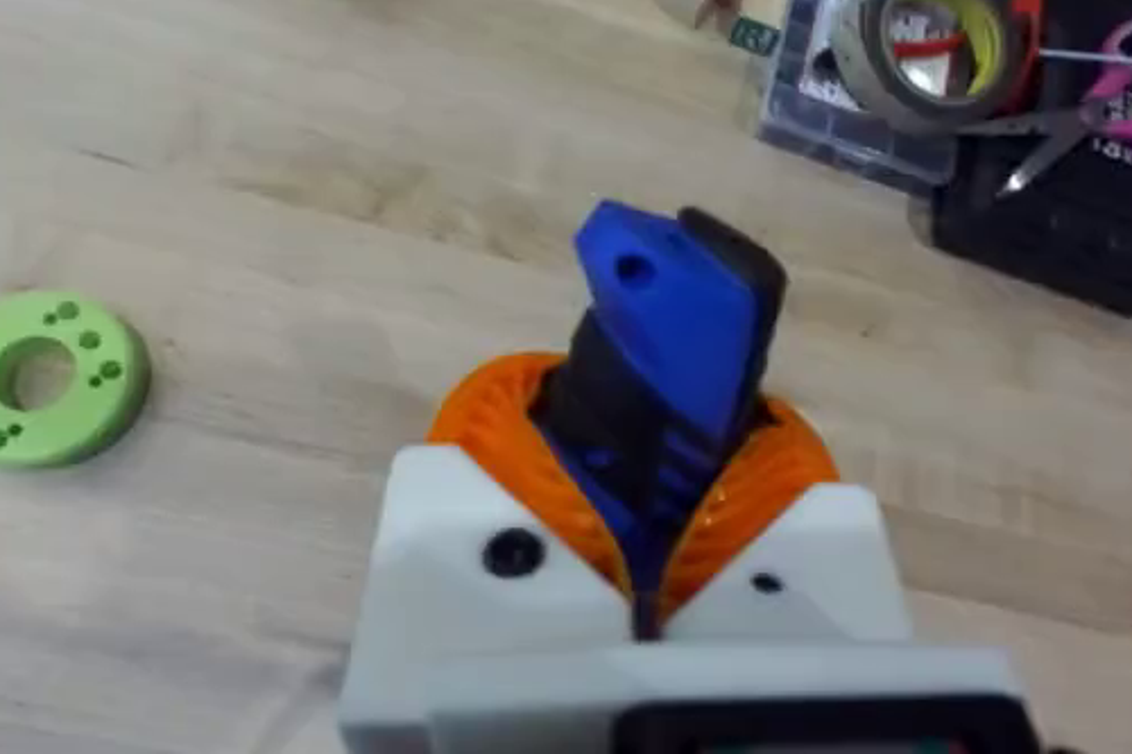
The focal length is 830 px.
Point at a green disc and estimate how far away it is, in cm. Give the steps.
Position in the image: (30, 322)
Edge pixels: (39, 290), (39, 465)
Size in the image = 465 - 290 = 175 px
True size ≈ 8.8 cm
Distance = focal length · true size / size in the image = 830 · 8.8 / 175 = 41.7 cm
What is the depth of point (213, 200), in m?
0.468
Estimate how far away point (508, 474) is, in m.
0.159
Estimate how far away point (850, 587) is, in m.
0.140
